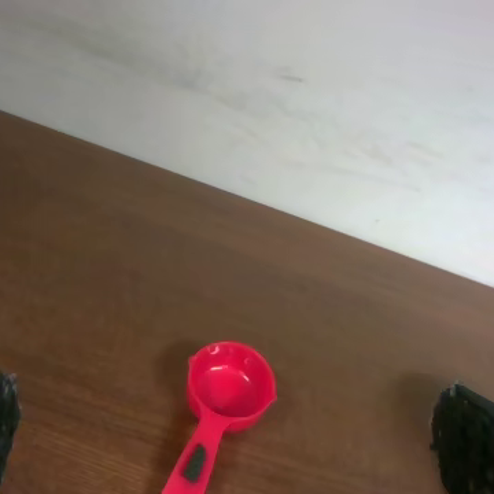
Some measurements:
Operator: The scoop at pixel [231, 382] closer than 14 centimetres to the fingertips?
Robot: Nope
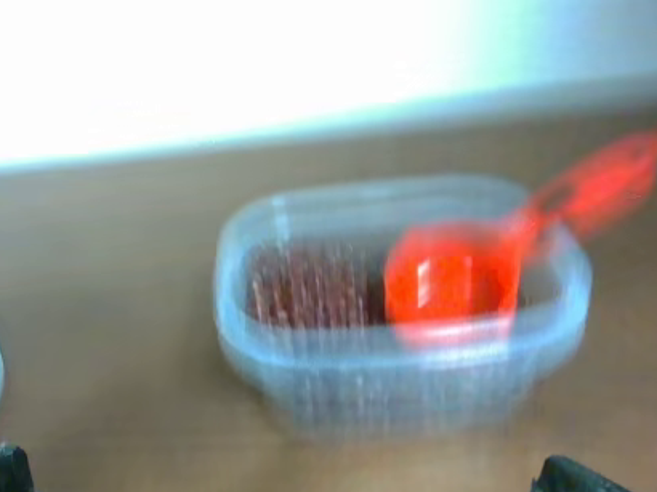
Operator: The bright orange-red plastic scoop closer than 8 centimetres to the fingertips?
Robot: Nope
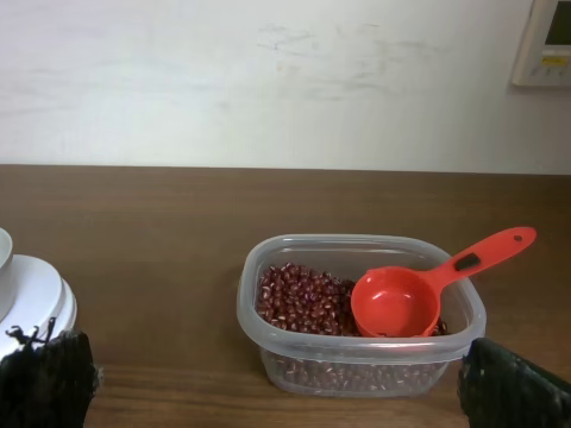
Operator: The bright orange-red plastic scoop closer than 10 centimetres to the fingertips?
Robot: Nope
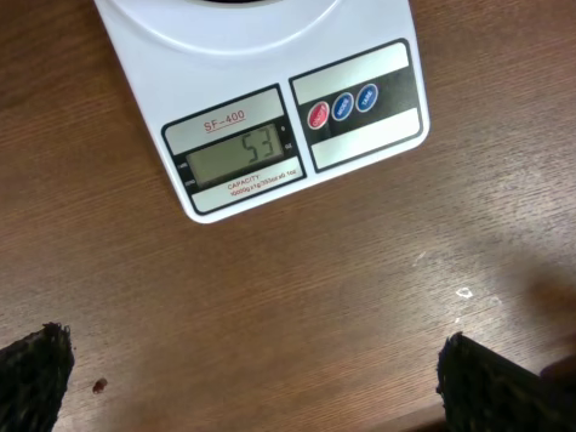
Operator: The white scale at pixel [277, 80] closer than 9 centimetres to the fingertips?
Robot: Nope
